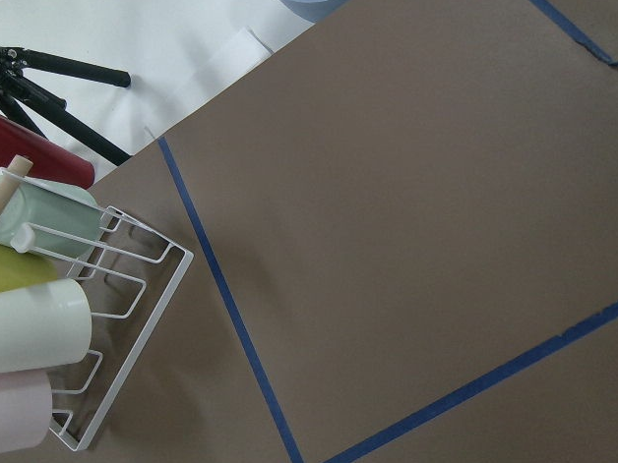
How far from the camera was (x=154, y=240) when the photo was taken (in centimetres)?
49.4

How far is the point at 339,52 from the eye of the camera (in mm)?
485

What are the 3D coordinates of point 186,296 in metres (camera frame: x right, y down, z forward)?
(-0.125, 0.066, 0.467)

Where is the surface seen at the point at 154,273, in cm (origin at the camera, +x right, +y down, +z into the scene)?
(-16.3, 4.5, 48.4)

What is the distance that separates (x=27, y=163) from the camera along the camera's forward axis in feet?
1.154

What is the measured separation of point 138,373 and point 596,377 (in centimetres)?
40.5

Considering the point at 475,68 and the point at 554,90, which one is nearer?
the point at 554,90

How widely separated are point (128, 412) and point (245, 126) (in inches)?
12.54

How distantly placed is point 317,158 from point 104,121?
0.440 m

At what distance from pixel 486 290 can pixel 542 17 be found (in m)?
0.259

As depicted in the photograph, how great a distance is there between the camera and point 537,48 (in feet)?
1.352

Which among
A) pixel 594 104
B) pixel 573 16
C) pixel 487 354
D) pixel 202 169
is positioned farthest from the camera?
pixel 202 169

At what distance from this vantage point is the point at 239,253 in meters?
0.460

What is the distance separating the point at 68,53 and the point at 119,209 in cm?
45.6

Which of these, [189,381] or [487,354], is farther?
[189,381]

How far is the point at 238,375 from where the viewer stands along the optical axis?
0.425 meters

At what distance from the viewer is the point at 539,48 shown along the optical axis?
41.2 centimetres

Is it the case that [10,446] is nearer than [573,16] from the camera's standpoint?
Yes

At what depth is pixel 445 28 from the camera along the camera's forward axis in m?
0.450

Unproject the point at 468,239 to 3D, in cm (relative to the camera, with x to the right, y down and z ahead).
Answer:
(13.5, 0.7, 38.8)

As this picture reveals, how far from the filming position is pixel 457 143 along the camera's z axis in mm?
414

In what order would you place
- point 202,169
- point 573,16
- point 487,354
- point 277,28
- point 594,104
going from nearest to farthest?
point 487,354
point 594,104
point 573,16
point 202,169
point 277,28

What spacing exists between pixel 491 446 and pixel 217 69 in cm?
58.8
